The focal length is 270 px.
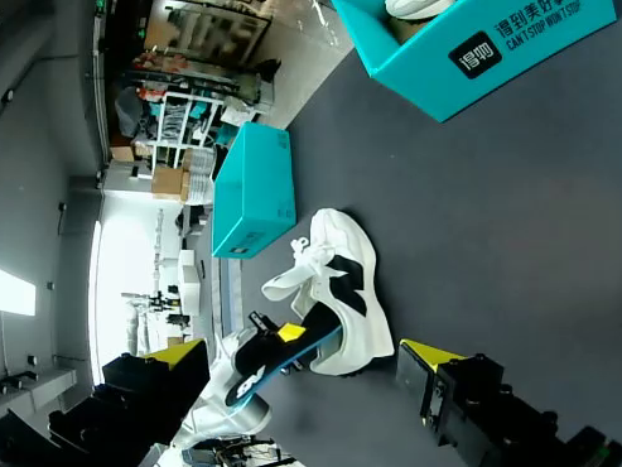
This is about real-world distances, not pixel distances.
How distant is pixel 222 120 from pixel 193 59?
1011mm

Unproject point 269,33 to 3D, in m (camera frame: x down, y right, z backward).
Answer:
(-3.703, -0.728, -3.823)

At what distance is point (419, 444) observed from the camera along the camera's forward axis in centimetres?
27.6

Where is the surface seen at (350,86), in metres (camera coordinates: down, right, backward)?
(-0.321, 0.086, -0.511)

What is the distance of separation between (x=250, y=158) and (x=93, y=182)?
522.2 cm

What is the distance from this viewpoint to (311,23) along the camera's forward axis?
8.176 feet

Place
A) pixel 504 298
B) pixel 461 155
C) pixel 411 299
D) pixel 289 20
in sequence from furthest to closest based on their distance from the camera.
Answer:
pixel 289 20 > pixel 411 299 > pixel 461 155 > pixel 504 298

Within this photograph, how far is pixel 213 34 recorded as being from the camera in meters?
3.743

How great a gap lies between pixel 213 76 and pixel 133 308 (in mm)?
2847

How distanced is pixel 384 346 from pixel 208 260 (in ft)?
5.168

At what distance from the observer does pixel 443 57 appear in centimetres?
21.2

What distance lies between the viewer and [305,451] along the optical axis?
0.521 m

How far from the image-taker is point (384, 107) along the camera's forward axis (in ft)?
1.389

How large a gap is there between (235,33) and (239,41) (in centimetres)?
18.9

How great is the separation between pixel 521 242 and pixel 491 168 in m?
0.096

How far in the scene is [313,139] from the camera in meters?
0.623

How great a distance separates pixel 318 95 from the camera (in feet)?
2.042

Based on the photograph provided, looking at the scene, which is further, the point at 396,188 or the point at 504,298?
the point at 396,188

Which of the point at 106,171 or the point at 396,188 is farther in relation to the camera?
the point at 106,171

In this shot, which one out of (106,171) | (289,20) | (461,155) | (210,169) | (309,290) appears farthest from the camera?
(106,171)

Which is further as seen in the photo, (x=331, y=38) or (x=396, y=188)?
(x=331, y=38)

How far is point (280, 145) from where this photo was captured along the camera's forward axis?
71.4cm

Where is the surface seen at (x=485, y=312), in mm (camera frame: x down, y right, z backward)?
(89, 204, -251)
